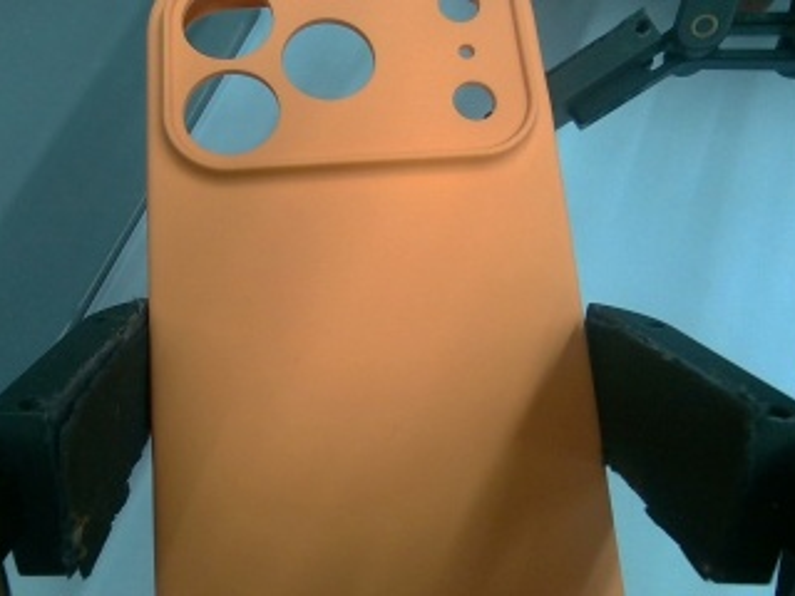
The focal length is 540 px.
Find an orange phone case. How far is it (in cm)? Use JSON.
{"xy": [376, 455], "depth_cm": 8.2}
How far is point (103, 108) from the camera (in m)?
0.195
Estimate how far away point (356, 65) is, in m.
0.207
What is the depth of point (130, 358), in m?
0.079
